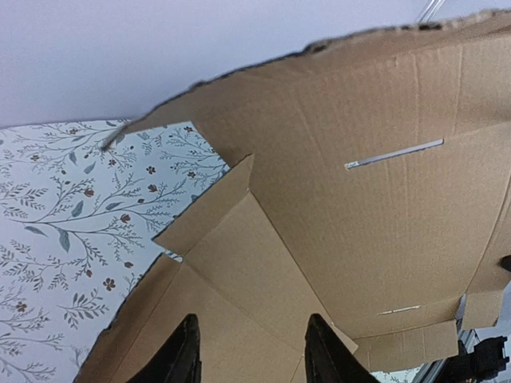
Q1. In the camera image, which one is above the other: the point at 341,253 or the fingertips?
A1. the point at 341,253

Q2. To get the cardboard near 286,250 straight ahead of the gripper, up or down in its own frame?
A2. down

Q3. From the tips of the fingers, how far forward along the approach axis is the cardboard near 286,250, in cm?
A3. 10.9 cm

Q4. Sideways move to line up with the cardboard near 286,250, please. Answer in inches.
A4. right: 1.0 in

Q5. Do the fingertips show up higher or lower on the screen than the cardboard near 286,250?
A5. lower

